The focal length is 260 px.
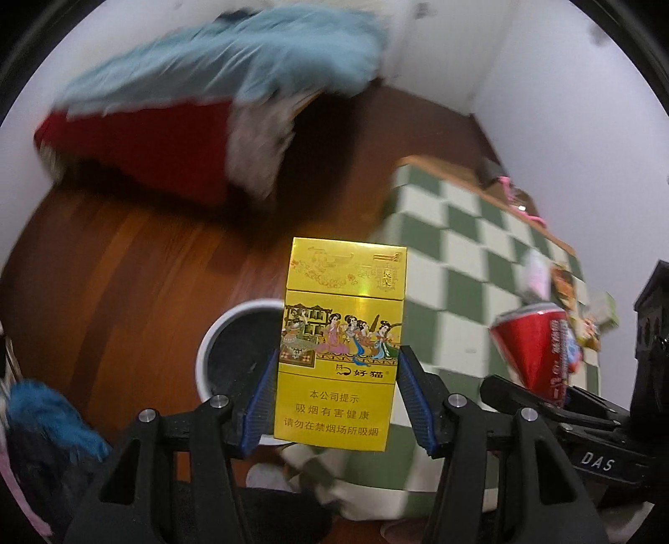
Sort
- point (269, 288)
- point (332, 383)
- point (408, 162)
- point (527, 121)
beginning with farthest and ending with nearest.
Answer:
point (527, 121), point (269, 288), point (408, 162), point (332, 383)

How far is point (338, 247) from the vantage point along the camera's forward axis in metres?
0.125

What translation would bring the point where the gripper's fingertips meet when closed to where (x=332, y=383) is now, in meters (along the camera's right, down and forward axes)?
(-0.002, 0.012, -0.016)

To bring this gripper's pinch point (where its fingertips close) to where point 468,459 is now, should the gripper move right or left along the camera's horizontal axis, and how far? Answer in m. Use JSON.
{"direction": "right", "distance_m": 0.038}

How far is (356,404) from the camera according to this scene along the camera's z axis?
0.370 ft

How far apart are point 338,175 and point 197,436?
1.129 m

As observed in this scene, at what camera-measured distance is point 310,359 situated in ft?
0.380

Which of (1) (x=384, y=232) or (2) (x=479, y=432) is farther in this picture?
(1) (x=384, y=232)

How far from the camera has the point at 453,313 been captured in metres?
0.328

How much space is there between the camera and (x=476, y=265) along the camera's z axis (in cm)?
37.9

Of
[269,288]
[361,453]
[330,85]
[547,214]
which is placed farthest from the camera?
[547,214]

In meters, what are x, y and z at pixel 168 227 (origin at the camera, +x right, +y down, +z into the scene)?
(-0.633, -0.213, 0.793)

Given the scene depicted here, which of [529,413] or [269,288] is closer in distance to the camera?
[529,413]

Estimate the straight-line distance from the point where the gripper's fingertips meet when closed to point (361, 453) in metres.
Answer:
0.175

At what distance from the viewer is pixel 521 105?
1124 millimetres

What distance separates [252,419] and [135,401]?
767 mm

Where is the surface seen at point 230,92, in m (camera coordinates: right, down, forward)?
(-0.260, -0.463, 0.452)

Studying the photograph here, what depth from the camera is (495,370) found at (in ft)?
0.977

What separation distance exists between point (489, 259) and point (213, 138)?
28.66 inches

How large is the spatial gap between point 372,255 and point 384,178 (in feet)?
3.673

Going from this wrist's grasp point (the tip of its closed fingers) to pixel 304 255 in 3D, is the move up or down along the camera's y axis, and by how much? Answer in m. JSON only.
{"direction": "up", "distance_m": 0.048}

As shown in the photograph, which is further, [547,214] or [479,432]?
[547,214]

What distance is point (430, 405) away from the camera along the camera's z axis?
0.265 feet

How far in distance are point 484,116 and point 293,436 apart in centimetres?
263.5

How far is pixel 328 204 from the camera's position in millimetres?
963

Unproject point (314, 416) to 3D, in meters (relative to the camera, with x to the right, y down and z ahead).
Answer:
(-0.012, 0.064, 0.113)

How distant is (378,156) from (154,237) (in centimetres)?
110.0
